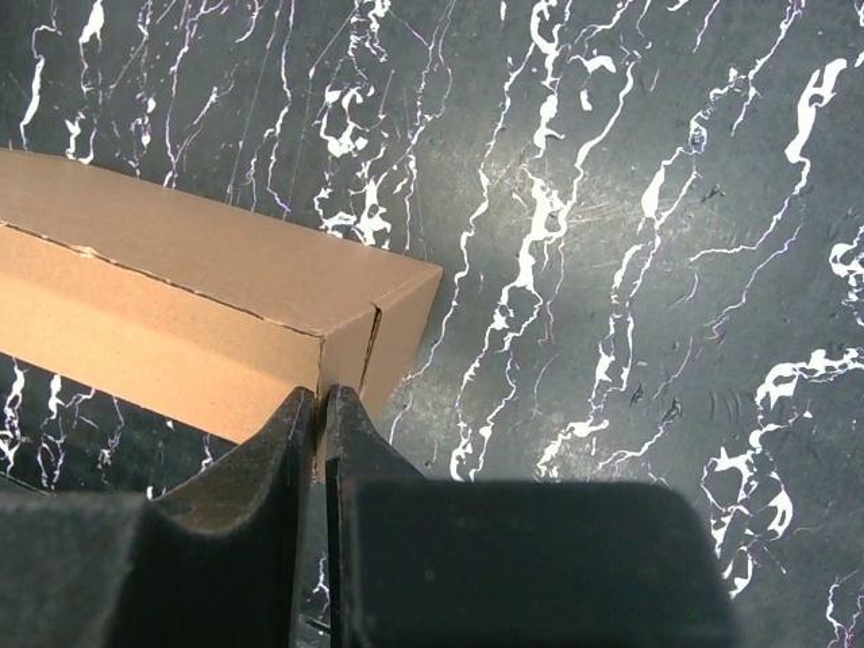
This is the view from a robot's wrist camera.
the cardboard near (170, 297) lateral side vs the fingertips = Left
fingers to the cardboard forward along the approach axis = 4.1cm
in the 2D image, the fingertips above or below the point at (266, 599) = Above
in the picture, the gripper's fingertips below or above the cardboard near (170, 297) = Below
